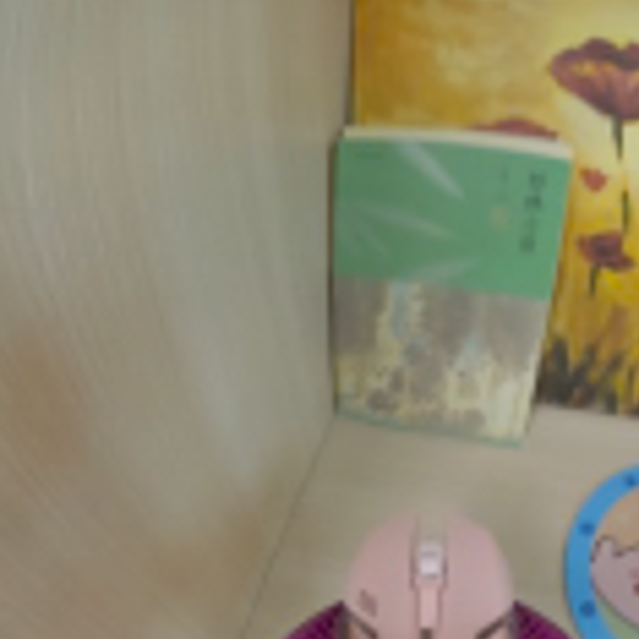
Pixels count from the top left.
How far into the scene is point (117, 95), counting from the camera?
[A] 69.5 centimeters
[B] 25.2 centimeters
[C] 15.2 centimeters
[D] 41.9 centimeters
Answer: [C] 15.2 centimeters
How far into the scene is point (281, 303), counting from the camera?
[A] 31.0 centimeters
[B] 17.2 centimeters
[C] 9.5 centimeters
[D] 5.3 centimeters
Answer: [A] 31.0 centimeters
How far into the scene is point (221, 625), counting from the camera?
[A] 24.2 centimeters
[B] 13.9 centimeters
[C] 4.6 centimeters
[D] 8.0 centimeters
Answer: [A] 24.2 centimeters
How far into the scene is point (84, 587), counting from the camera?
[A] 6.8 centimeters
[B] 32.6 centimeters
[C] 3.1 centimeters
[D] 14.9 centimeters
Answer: [D] 14.9 centimeters
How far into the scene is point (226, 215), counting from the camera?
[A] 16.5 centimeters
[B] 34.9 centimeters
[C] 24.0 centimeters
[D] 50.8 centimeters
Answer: [C] 24.0 centimeters
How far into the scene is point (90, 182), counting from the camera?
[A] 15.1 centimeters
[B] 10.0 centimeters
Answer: [A] 15.1 centimeters
